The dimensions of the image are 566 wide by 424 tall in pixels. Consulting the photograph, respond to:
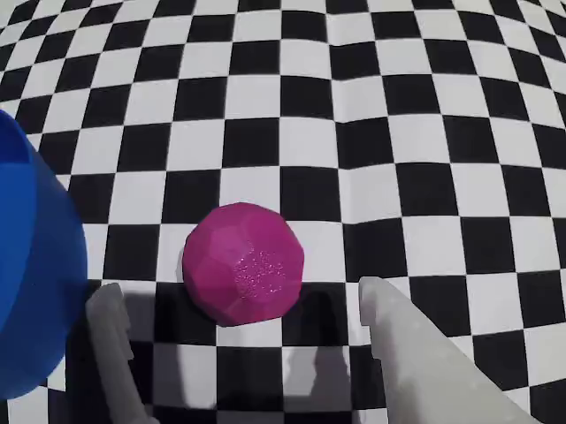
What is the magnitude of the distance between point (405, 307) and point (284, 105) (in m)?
0.101

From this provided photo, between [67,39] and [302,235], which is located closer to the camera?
[302,235]

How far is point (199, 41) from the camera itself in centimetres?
18.7

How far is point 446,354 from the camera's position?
8.1cm

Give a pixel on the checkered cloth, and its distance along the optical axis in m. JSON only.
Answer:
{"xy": [424, 132], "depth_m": 0.169}

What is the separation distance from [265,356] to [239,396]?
0.049ft

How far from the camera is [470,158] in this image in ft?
0.544

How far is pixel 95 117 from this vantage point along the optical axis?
171mm

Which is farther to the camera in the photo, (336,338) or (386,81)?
(386,81)

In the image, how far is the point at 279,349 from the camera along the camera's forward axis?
13.9cm

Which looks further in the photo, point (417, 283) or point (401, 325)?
point (417, 283)

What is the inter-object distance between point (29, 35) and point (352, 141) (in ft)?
0.580

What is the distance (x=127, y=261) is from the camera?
149 millimetres

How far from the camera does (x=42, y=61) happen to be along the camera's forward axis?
184 millimetres

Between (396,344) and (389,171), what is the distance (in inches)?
3.33

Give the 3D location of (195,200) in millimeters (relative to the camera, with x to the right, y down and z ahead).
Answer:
(-41, -3, 157)

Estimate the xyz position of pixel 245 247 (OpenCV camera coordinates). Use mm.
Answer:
(-18, 10, 118)

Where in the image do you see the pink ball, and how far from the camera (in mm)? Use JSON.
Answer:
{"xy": [244, 263], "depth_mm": 117}

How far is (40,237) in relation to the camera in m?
0.111
